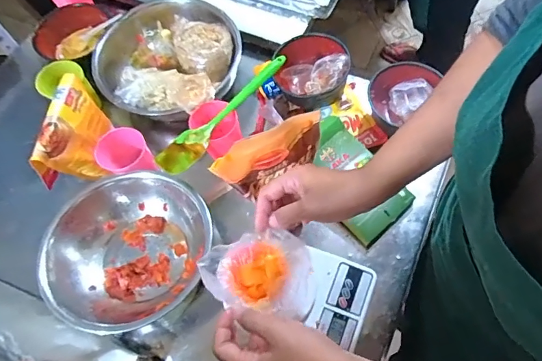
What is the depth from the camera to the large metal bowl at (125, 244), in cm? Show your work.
Opposite edges: (41, 247), (212, 247)
Physical size across the line of sight: about 26.7 cm
Size in pixels = 212 - 41 = 171 px
Focal length: about 410 px
Distance = focal length * physical size / size in pixels = 410 * 26.7 / 171 = 64.0 cm
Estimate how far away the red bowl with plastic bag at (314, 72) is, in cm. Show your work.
Opposite edges: (274, 75), (348, 75)
Physical size across the line of sight: about 13.5 cm
Size in pixels = 348 - 274 = 74 px
Distance = focal length * physical size / size in pixels = 410 * 13.5 / 74 = 74.8 cm
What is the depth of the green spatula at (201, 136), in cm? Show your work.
Opposite edges: (163, 171), (286, 59)
Physical size across the line of sight: about 26.5 cm
Size in pixels = sqrt((286 - 163)^2 + (171 - 59)^2) = 166 px
Distance = focal length * physical size / size in pixels = 410 * 26.5 / 166 = 65.5 cm
